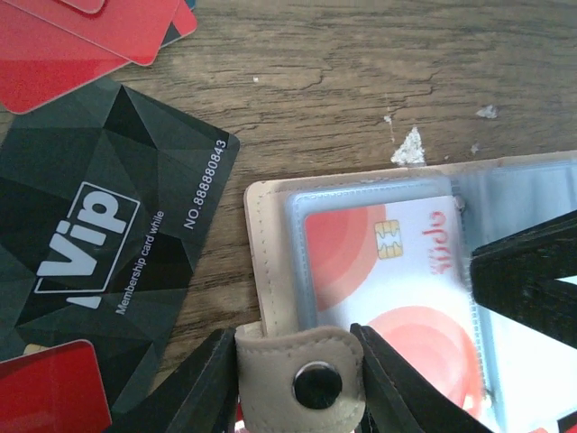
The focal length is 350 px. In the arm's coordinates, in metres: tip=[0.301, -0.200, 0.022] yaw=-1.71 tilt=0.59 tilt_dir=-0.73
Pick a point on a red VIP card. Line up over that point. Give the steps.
Red VIP card: pixel (50, 387)
Spot straight below the gripper: (294, 348)
Error right in the picture ≈ -0.060 m
Error up in the picture ≈ -0.007 m
Picture right, in the arm's axes = (cos(yaw), sin(yaw)) = (cos(-1.71), sin(-1.71)) = (-0.139, -0.990)
Picture up, in the arm's axes = (-sin(yaw), cos(yaw)) = (0.990, -0.139)
Move = error right * picture right + error up * picture up = -0.060 * (-0.139, -0.990) + (-0.007) * (0.990, -0.139) = (0.001, 0.060) m
Goal = tip + move = (0.301, -0.200) + (0.001, 0.060) = (0.302, -0.140) m
Length of the move = sqrt(0.001^2 + 0.060^2) = 0.060 m
Lined up before moving (within 0.02 m)? 0.060 >= 0.02, so no
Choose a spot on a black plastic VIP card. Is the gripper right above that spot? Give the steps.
Black plastic VIP card: pixel (113, 178)
Spot straight below the gripper: (294, 348)
Error right in the picture ≈ -0.046 m
Error up in the picture ≈ 0.046 m
Picture right, in the arm's axes = (cos(yaw), sin(yaw)) = (cos(-1.71), sin(-1.71)) = (-0.139, -0.990)
Picture up, in the arm's axes = (-sin(yaw), cos(yaw)) = (0.990, -0.139)
Move = error right * picture right + error up * picture up = -0.046 * (-0.139, -0.990) + 0.046 * (0.990, -0.139) = (0.052, 0.039) m
Goal = tip + move = (0.301, -0.200) + (0.052, 0.039) = (0.353, -0.161) m
Length of the move = sqrt(0.052^2 + 0.039^2) = 0.065 m
Lined up (within 0.02 m)? 0.065 >= 0.02, so no
